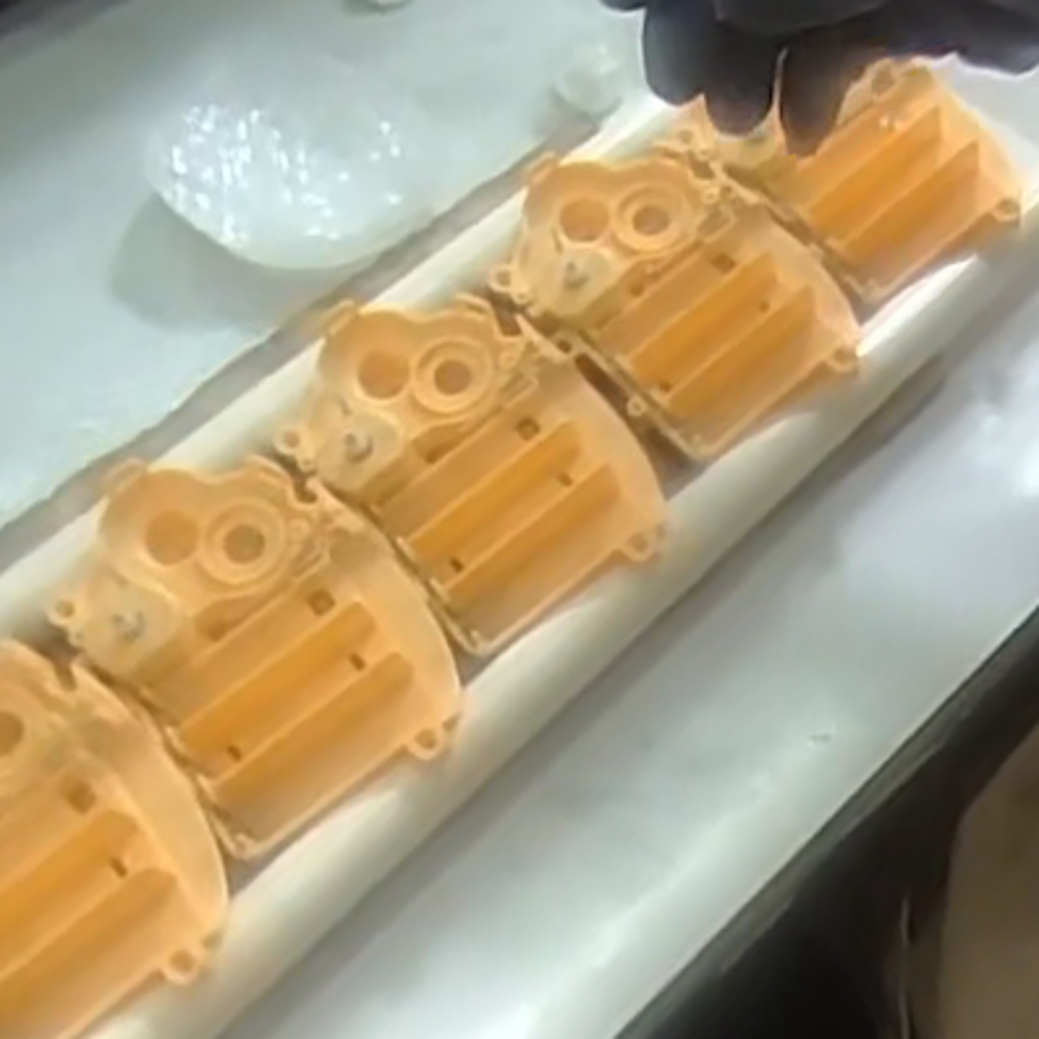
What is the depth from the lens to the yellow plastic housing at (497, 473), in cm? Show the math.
Edges: (346, 311), (592, 582)
Physical size across the view ≈ 9.3 cm
Size in the image = √((592 - 346)² + (582 - 311)²) = 366 px
Focal length ≈ 1640 px
Depth = focal length × physical size / size in the image = 1640 × 9.3 / 366 = 41.7 cm
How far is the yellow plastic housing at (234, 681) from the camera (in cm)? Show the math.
Edges: (134, 471), (371, 778)
Physical size across the view ≈ 9.2 cm
Size in the image = √((371 - 134)² + (778 - 471)²) = 388 px
Depth = focal length × physical size / size in the image = 1640 × 9.2 / 388 = 38.9 cm
